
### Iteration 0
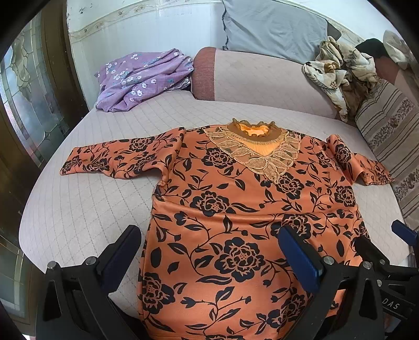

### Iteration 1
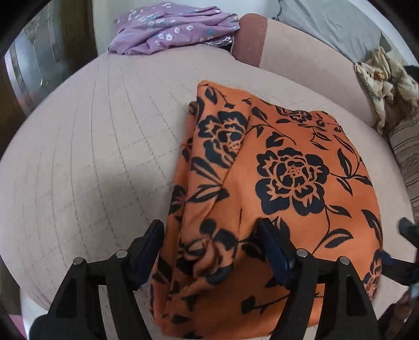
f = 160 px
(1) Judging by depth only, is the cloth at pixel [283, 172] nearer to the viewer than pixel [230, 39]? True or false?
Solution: true
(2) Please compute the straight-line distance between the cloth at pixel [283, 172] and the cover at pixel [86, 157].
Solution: The real-world distance between the cloth at pixel [283, 172] and the cover at pixel [86, 157] is approximately 8.7 inches.
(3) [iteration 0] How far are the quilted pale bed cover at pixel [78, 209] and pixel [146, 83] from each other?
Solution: The vector from the quilted pale bed cover at pixel [78, 209] to pixel [146, 83] has a length of 21.1 inches.
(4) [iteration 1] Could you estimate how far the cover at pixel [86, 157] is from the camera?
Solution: From where the picture was taken, the cover at pixel [86, 157] is about 6.4 inches away.
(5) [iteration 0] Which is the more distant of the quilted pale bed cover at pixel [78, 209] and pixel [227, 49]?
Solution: Ranking the quilted pale bed cover at pixel [78, 209] and pixel [227, 49] by depth, the farther comes out as pixel [227, 49].
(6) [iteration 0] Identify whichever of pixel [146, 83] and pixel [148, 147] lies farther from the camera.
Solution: Out of pixel [146, 83] and pixel [148, 147], the one further from the camera is pixel [146, 83].
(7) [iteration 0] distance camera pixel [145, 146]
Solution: The camera's distance to pixel [145, 146] comes out to 15.1 inches.
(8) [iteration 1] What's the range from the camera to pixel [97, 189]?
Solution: Seen from the camera, pixel [97, 189] lies at a depth of 5.7 inches.
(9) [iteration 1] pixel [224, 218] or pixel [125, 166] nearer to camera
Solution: Of the two, pixel [224, 218] and pixel [125, 166], the one nearest the camera is pixel [224, 218].
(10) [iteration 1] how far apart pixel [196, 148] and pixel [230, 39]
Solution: Pixel [196, 148] and pixel [230, 39] are 22.2 inches apart.
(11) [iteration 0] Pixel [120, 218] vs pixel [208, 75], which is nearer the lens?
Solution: Between pixel [120, 218] and pixel [208, 75], the one that comes first in depth is pixel [120, 218].
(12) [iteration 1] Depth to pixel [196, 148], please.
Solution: The camera sees pixel [196, 148] at a depth of 4.7 inches.
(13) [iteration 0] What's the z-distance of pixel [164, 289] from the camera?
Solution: The camera is separated from pixel [164, 289] by 7.2 inches.
